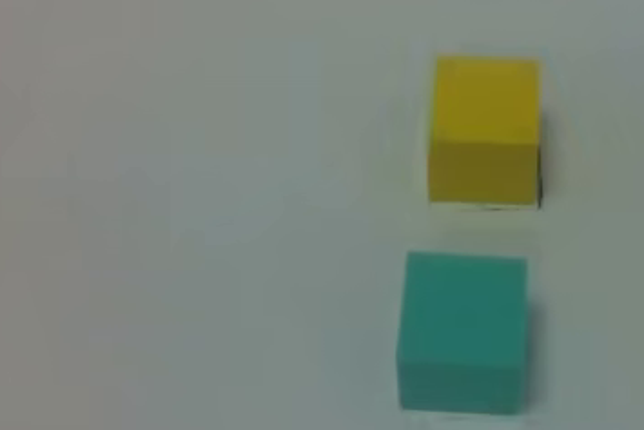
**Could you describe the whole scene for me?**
Two cubes, one yellow and one teal-green, sit on a plain grayish surface. They are both toward the right side of the view, with the yellow one above the teal one. The rest of the surface is empty.

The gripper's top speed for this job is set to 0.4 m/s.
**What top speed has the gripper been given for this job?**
0.4 m/s

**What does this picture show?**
It shows a yellow cube and a teal-green cube resting on a plain gray surface.

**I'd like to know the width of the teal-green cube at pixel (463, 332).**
approximately 4.1 cm

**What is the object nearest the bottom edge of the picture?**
It is a teal-green cube.

